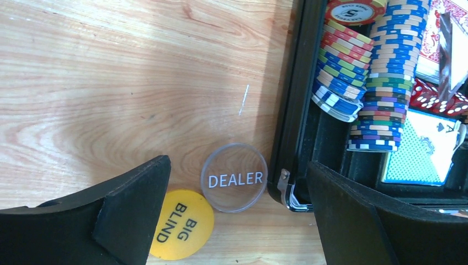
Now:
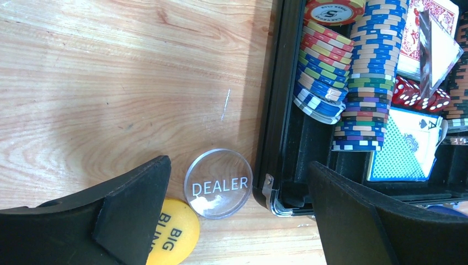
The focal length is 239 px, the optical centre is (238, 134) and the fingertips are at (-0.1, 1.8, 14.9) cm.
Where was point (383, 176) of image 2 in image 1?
[397, 178]
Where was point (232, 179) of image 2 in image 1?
[247, 174]
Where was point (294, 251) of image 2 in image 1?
[305, 249]
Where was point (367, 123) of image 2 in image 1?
[384, 123]
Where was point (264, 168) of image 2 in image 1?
[279, 164]
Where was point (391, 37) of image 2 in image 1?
[411, 37]
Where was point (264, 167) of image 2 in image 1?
[279, 163]
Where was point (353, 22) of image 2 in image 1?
[373, 22]
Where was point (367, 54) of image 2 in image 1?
[386, 54]
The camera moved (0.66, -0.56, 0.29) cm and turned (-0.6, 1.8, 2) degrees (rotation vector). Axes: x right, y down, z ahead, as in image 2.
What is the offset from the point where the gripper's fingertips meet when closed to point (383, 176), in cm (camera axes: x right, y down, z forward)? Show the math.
Match in image 1: (397, 178)
Lens distortion: small
With the camera's turn undone = (397, 178) rotated by (0.6, -1.8, -2) degrees = (387, 169)
Parallax in y = 169 - 176 = -7 px, too small to triangulate
Depth by eye ≈ 20.6 cm
Right of the camera ≈ 12.7 cm
Down from the camera ≈ 3.6 cm
Offset = (right, down, depth) - fingertips = (12.7, 3.6, 20.6) - (-0.1, 1.8, 14.9) = (12.8, 1.8, 5.7) cm
Would closing now pinch that exact spot? no
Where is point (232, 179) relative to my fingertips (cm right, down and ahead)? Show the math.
Match in image 1: (247, 174)
Lens distortion: small
With the camera's turn undone = (247, 174) rotated by (0.6, -1.8, -2) degrees = (241, 171)
Parallax in x = 241 - 232 = 9 px, too small to triangulate
Depth by eye ≈ 17.3 cm
Right of the camera = (x - centre x) × depth / focal length = (232 - 238) × 17.3 / 239 = -0.4 cm
Down from the camera = (y - centre y) × depth / focal length = (179 - 134) × 17.3 / 239 = 3.3 cm
Offset = (right, down, depth) - fingertips = (-0.4, 3.3, 17.3) - (-0.1, 1.8, 14.9) = (-0.3, 1.5, 2.4) cm
Would closing now pinch that exact spot? no
